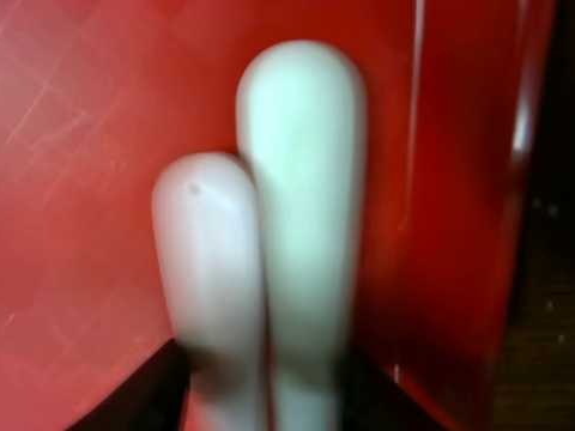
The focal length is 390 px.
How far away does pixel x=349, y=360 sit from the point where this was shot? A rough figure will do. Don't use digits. Eight centimetres.
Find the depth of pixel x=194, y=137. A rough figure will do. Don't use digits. Eight centimetres.
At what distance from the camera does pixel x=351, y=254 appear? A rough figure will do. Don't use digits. Nine centimetres.
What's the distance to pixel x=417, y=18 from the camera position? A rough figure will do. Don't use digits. Eight centimetres.
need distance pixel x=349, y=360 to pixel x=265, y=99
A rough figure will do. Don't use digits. Six centimetres.
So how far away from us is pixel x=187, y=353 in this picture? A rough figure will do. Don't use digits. Nine centimetres.
